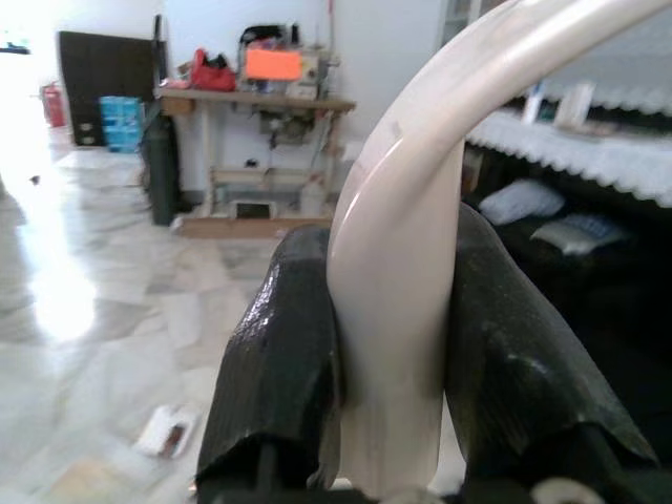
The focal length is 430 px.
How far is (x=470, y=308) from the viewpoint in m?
0.064

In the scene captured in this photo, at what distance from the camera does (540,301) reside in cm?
6.4

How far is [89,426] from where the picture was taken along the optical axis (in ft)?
3.348

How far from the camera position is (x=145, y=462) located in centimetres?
94.9

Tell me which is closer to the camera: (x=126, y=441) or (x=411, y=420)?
(x=411, y=420)

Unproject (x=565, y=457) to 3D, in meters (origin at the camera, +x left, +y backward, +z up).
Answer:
(-0.037, -0.068, -0.034)

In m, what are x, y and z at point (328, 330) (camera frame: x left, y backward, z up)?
(0.001, -0.062, -0.012)

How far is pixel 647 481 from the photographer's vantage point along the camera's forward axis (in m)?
0.084

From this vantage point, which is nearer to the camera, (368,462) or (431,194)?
(431,194)

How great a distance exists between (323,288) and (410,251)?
1.6cm

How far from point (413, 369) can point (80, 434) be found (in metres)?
1.197

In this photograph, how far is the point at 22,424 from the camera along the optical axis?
1.012 m

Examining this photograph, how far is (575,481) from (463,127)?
5.8 centimetres

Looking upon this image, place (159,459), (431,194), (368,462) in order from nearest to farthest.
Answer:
1. (431,194)
2. (368,462)
3. (159,459)

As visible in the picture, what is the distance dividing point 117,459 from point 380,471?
3.598 ft

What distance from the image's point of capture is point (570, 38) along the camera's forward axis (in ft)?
0.215

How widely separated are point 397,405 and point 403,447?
1.2 centimetres

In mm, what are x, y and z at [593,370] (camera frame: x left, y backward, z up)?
(-42, -70, -21)

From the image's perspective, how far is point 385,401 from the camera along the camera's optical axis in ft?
0.242

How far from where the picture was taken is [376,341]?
0.067 metres

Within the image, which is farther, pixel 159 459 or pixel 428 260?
pixel 159 459

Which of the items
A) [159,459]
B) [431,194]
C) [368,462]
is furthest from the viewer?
[159,459]

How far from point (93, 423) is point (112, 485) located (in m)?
0.190
